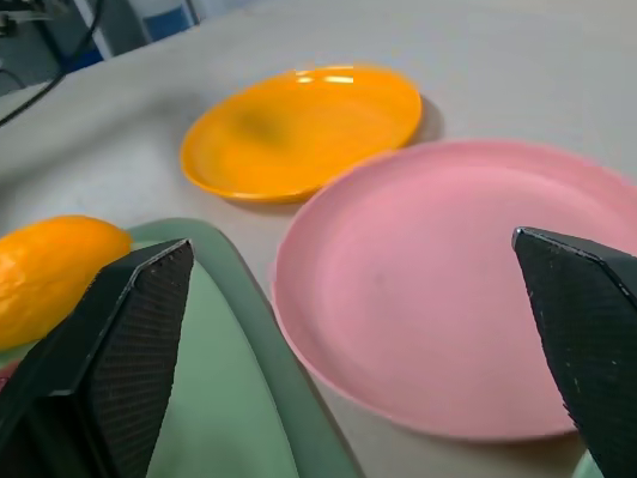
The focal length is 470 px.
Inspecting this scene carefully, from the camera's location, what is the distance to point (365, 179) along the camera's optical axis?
298 mm

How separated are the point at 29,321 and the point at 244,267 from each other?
0.12 metres

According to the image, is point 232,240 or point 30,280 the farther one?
point 232,240

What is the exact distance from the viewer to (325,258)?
0.881 ft

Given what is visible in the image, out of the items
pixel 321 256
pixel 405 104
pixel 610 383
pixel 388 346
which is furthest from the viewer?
pixel 405 104

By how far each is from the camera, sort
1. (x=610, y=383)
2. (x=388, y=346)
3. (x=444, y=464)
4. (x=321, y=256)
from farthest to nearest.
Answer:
1. (x=321, y=256)
2. (x=388, y=346)
3. (x=444, y=464)
4. (x=610, y=383)

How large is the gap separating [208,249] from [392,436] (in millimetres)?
161

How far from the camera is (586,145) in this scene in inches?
12.15

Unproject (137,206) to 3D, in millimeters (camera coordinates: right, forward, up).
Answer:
(-145, 374, 26)

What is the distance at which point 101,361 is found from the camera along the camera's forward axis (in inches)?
2.39

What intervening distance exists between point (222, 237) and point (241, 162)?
95 millimetres

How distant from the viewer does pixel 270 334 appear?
24.0 cm

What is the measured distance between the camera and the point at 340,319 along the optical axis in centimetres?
23.8

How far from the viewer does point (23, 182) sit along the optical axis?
458mm

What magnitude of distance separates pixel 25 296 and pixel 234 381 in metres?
0.12

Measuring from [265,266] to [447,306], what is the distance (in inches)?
4.23

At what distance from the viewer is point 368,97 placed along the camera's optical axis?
412 mm

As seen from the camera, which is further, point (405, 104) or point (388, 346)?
point (405, 104)

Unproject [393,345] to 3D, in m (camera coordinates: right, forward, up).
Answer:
(0.034, 0.220, -0.049)

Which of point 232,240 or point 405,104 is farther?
point 405,104

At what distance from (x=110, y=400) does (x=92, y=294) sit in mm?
16

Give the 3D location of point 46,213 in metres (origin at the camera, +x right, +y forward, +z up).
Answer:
(-0.234, 0.399, 0.022)

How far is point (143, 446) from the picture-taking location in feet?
0.24
